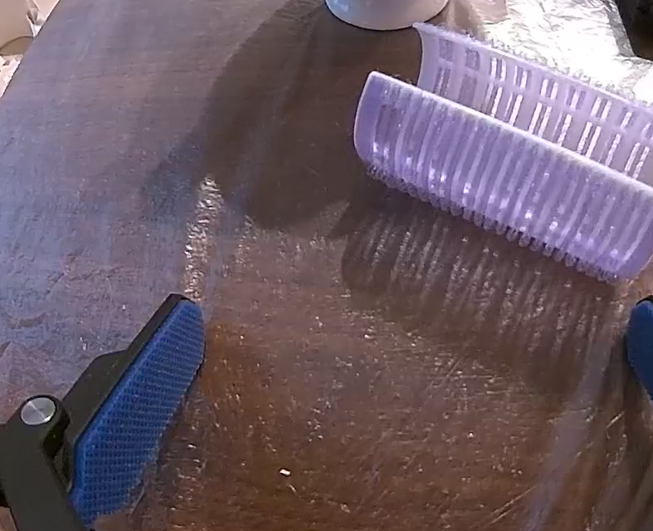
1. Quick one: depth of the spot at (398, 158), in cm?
11.5
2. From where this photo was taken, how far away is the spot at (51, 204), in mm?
141
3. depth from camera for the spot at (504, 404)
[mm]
101
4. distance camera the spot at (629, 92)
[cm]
12.9
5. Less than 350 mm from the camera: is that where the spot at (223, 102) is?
yes
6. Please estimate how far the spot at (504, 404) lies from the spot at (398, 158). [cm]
6.0
